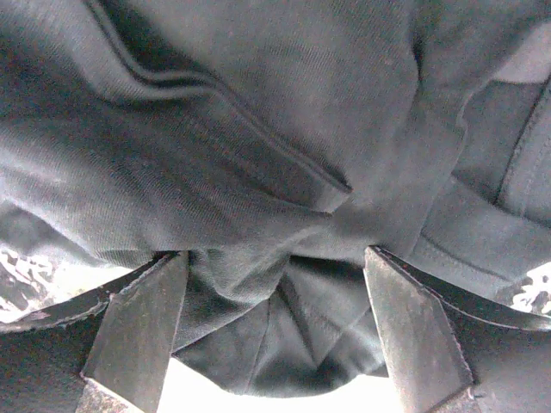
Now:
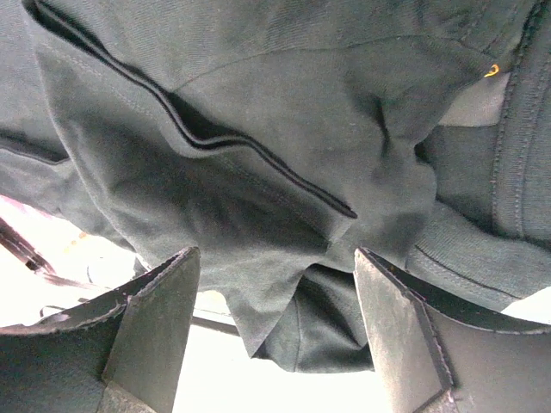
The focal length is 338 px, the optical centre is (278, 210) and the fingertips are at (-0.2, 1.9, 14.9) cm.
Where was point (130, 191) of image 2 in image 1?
[17, 133]
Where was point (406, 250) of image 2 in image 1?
[405, 232]
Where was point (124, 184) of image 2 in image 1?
[4, 123]
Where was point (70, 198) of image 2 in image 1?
out of view
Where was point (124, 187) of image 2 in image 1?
[5, 127]
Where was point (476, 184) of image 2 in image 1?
[496, 153]
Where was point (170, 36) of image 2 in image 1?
out of view
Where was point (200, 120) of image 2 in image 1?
[146, 41]
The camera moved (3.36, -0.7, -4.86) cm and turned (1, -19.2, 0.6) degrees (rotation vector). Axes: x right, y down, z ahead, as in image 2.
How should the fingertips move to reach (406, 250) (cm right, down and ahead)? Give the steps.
Same point in image 1: (405, 232)
Lens distortion: small
Without the rotation = (405, 232) rotated by (-1, 19.2, -0.6) degrees = (560, 241)
Shift in x = 560 - 406 = 154 px
Pixels from centre = 560 - 278 = 282 px
Depth = (focal length × move right - pixels from centre × move ahead) / shift = (338 × 3.36 - 282 × (-4.86)) / 154 = (1135.68 - (-1370.52)) / 154 = 2506.2 / 154 = 16.3 cm
Right of the camera = (x - centre x) × depth / focal length = (406 - 278) × 16.3 / 338 = 6.2 cm
Down from the camera = (y - centre y) × depth / focal length = (250 - 210) × 16.3 / 338 = 1.9 cm
Offset = (right, down, depth) - fingertips = (6.2, 1.9, 16.3) - (-0.2, 1.9, 14.9) = (6.4, 0.0, 1.4) cm
Between the fingers? no
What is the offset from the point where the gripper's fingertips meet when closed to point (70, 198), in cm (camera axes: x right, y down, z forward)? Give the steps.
Same point in image 1: out of view, so can't triangulate
Depth by eye ≈ 26.6 cm
Right of the camera ≈ -16.6 cm
Down from the camera ≈ -0.9 cm
Offset = (right, down, depth) - fingertips = (-16.6, -0.9, 26.6) - (-0.2, 1.9, 14.9) = (-16.4, -2.8, 11.7) cm
Between the fingers? no
